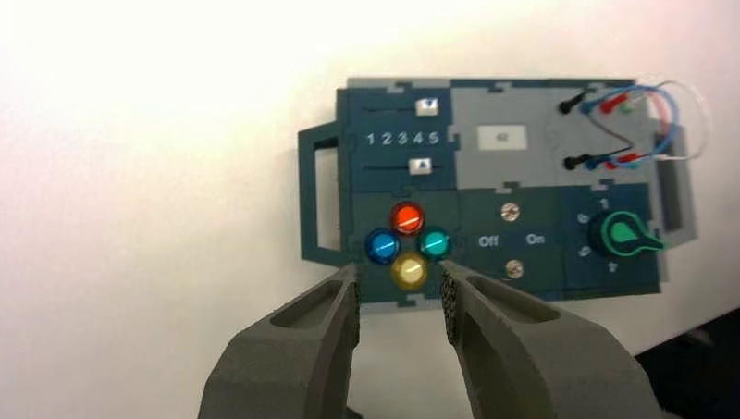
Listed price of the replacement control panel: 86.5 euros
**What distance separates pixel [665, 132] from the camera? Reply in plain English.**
The photo places pixel [665, 132] at a depth of 15.9in.

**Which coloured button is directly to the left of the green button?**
The blue button is to the left of the green one.

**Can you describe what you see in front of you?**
A dark blue-green and grey panel with a handle on each side sits on a pale surface. It has sliders, four coloured round buttons, an area marked Off and On, a green knob and some coloured wires. Two grey gripper fingers reach in from the bottom of the view.

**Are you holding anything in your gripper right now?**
No, the gripper's fingers are open with nothing between them.

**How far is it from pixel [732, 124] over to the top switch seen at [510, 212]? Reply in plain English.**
The straight-line distance between pixel [732, 124] and the top switch seen at [510, 212] is 14.9in.

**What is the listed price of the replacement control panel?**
86.5 euros

